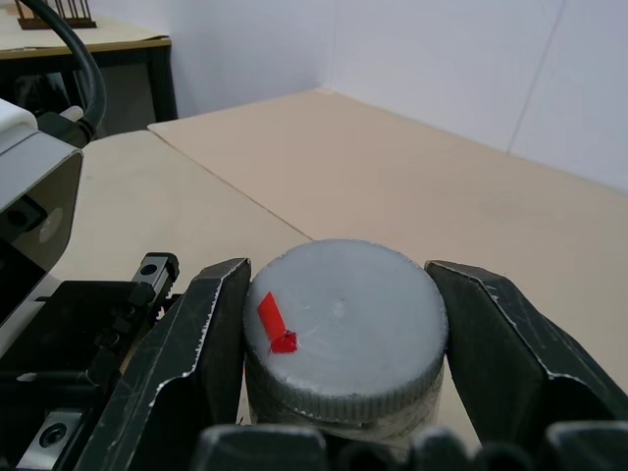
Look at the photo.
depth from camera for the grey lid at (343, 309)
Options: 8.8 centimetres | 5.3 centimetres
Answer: 8.8 centimetres
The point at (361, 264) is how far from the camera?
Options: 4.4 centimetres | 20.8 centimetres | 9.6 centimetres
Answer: 9.6 centimetres
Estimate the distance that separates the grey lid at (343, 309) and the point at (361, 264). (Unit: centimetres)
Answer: 1.4 centimetres.
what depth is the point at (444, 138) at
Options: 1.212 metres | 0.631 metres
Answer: 0.631 metres
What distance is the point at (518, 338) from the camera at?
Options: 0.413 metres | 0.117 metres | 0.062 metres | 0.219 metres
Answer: 0.062 metres
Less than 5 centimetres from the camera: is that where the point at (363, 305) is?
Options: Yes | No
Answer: No
